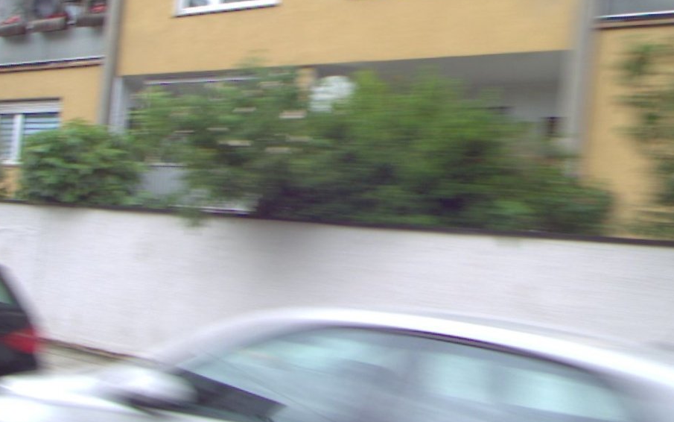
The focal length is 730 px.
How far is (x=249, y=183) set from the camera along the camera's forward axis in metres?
7.44

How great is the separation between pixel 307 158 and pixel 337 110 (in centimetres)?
205

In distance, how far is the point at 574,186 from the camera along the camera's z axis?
8382 millimetres

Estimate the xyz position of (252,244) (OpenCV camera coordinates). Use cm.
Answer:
(-99, 38, 867)

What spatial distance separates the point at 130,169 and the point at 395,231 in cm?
469

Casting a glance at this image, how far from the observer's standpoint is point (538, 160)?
7954 mm

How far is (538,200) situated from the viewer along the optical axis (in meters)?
8.30

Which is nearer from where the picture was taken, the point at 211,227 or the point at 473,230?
the point at 473,230

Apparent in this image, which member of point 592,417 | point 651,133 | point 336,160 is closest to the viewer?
point 592,417

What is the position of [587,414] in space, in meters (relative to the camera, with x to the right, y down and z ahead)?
(1.15, 0.89, 3.25)

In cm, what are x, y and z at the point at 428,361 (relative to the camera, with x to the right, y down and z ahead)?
(30, 48, 238)

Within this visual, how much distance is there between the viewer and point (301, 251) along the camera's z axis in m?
8.27

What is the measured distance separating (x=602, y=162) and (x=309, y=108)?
14.9ft

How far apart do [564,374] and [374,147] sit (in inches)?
229

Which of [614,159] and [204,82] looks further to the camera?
[614,159]

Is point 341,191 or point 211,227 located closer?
point 341,191

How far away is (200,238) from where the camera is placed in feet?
29.8

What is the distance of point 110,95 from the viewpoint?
14.8 m

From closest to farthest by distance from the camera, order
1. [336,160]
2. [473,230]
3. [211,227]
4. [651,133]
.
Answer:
[651,133] < [473,230] < [336,160] < [211,227]

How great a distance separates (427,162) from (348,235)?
1148 millimetres

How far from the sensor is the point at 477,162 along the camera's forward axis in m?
7.72

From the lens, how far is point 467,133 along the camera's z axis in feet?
24.8

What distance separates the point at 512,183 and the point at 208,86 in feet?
10.8
